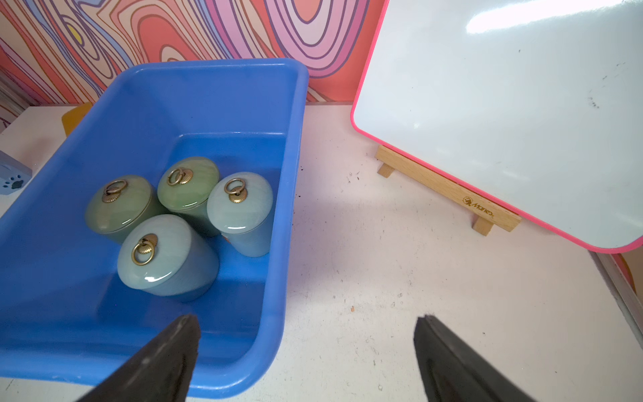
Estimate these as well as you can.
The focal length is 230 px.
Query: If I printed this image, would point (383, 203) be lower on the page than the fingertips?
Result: No.
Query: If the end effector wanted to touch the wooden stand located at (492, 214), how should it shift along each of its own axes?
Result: 22.8 cm to the right, 5.4 cm down, 18.9 cm forward.
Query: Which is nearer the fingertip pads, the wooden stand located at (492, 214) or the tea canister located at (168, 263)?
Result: The tea canister.
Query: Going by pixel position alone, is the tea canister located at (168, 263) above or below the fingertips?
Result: Above.
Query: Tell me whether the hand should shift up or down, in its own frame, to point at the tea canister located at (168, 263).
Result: Down.
